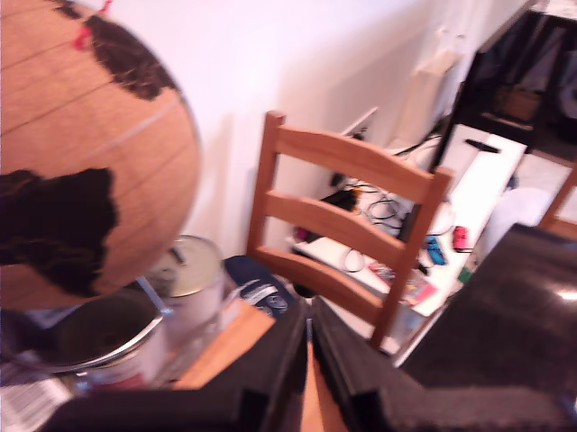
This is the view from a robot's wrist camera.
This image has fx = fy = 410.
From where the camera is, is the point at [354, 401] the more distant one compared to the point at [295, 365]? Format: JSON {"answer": false}
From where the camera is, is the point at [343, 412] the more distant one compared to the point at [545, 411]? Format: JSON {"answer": true}
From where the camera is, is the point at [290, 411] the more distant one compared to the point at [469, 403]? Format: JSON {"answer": true}
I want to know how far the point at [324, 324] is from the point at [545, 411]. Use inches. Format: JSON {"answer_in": 2.4}
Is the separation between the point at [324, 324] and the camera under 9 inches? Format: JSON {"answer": true}
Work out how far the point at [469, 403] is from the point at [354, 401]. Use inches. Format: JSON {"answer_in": 0.9}
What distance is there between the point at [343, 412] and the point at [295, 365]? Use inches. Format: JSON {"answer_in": 0.9}
